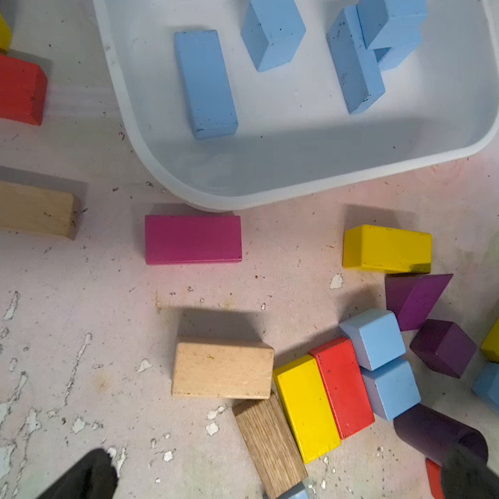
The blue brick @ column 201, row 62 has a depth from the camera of 22 cm.
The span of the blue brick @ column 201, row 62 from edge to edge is 3 cm.
